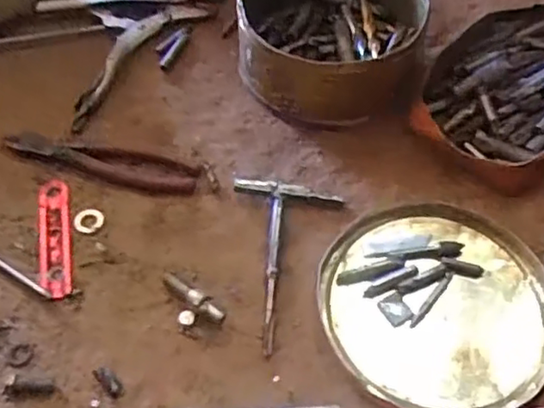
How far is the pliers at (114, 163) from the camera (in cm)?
57.0
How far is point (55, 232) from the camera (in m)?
0.519
